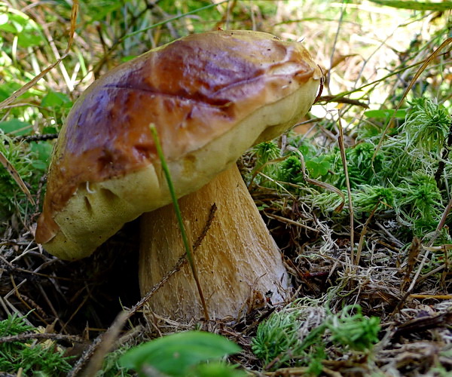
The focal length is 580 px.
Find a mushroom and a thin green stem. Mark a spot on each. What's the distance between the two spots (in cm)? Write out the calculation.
Mushroom: pixel (198, 159), depth ~ 23.6 cm
Thin green stem: pixel (179, 216), depth ~ 23.2 cm
Gap in the image plane ~ 2.4 cm
Depth gap = 23.6 - 23.2 = 0.4 cm
Total distance = sqrt(gap in the image plane**2 + depth gap**2) = sqrt(2.4**2 + 0.4**2) = 2.4 cm
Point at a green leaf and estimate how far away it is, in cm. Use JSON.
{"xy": [386, 113], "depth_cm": 37.4}
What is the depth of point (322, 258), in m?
0.31
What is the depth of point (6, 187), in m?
0.36
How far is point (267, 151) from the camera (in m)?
0.35
